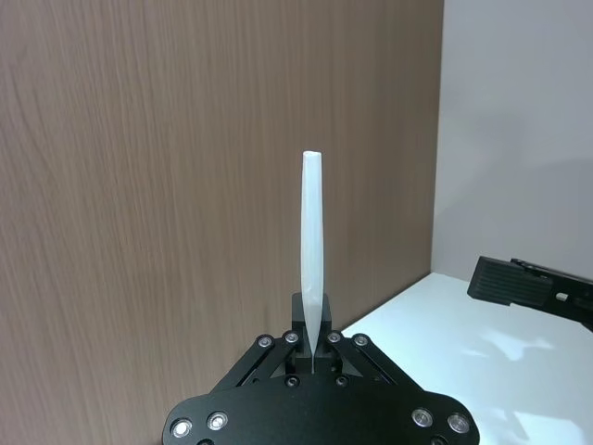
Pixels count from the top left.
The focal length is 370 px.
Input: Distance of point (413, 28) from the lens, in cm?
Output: approximately 59.7 centimetres
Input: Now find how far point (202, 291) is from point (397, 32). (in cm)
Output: approximately 48.8 centimetres
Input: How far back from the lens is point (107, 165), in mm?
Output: approximately 312 millimetres
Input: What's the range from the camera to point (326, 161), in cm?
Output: approximately 50.7 centimetres
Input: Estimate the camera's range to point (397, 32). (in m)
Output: approximately 0.569 metres
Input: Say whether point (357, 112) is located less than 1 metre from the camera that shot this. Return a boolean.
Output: true
